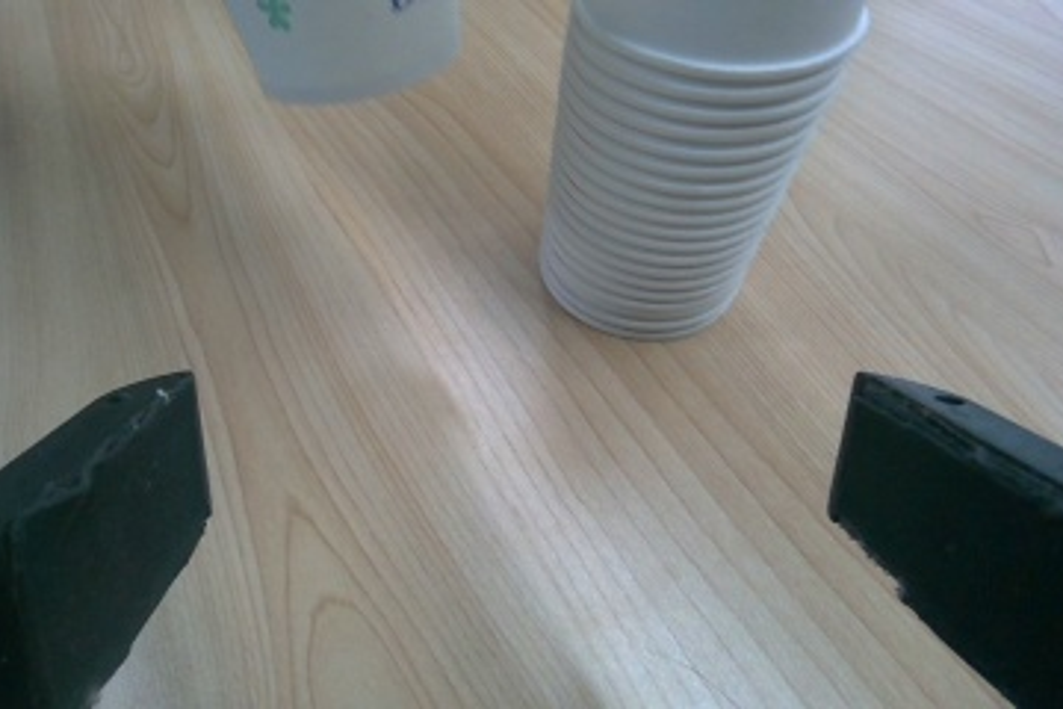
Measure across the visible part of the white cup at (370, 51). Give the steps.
Real size ≈ 5.0 cm
Endpoints: (249, 51), (456, 51)
Apparent size = 456 - 249 = 207 px
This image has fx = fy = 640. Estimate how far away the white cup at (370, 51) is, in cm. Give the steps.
Depth = focal length · real size / apparent size = 640 · 5.0 / 207 = 15.5 cm
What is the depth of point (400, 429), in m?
0.20
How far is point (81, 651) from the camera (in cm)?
6.1
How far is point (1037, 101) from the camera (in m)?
0.30
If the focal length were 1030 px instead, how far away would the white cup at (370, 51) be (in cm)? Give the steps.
Depth = focal length · real size / apparent size = 1030 · 5.0 / 207 = 24.9 cm
